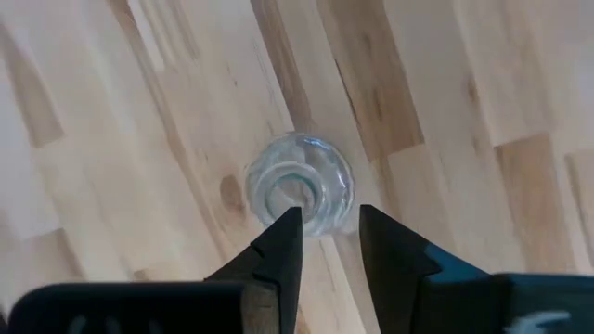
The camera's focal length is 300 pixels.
For the log: distance between pixel column 368, row 28 and pixel column 538, row 230, in centimeters? Round it.
Answer: roughly 19cm
Tell me the distance between pixel column 385, row 84 and pixel column 67, row 261. Give it in centimeters. Round it.
Answer: roughly 31cm
I want to know how far pixel column 83, row 51 is from the camera. Give it in centimeters. Round it.
Answer: roughly 24cm
Report the depth value at pixel column 538, row 230. Give it in centimeters. Round it.
Answer: roughly 22cm
